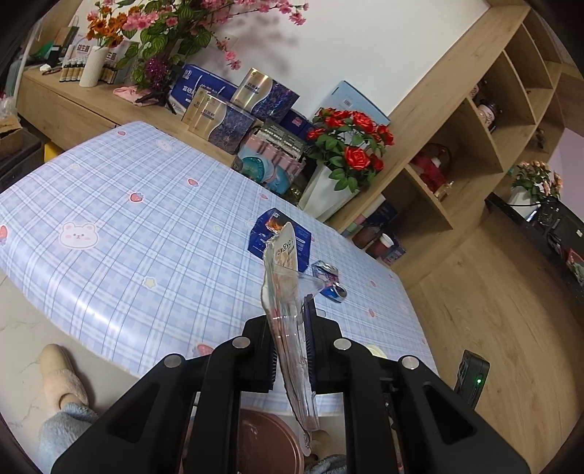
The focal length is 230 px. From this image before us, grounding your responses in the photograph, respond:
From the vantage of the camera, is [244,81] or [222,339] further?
[244,81]

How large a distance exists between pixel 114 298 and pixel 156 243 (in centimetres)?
11.9

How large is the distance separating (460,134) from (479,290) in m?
0.71

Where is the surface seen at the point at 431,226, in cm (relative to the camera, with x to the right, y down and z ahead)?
(65.5, -7.4, 89.8)

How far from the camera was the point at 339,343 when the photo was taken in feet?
0.25

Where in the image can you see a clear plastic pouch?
(285, 292)

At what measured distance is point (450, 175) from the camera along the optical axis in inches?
34.82

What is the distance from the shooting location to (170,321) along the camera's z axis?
0.792 feet

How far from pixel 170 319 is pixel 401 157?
2.501ft

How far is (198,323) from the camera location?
0.873ft

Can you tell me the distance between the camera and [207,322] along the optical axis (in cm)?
27.6

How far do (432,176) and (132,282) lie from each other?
108.6 cm

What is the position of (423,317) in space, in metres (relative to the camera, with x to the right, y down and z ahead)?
(0.595, 0.338, 0.840)

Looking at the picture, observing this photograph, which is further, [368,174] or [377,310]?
[368,174]

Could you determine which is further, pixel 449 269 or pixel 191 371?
pixel 449 269

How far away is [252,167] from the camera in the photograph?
66.2 cm

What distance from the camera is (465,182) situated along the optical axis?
78.7 cm

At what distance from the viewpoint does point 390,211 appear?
1060 millimetres
